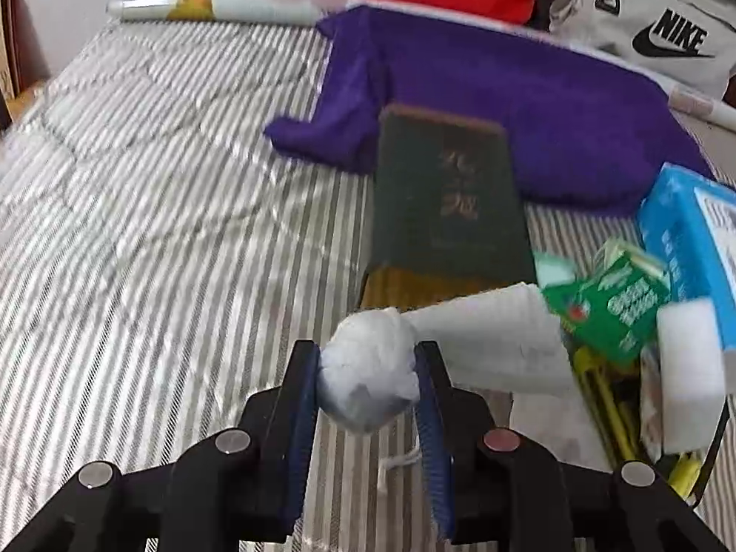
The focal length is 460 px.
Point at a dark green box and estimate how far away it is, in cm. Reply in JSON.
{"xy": [441, 207], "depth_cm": 20.9}
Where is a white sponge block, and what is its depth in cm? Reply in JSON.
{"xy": [690, 355], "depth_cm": 15.8}
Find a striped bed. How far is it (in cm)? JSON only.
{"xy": [112, 258], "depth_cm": 23.7}
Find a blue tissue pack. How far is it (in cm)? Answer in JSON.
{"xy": [716, 258], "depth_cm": 22.6}
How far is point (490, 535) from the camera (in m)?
0.064
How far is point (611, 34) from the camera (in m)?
0.458
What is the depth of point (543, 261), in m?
0.222
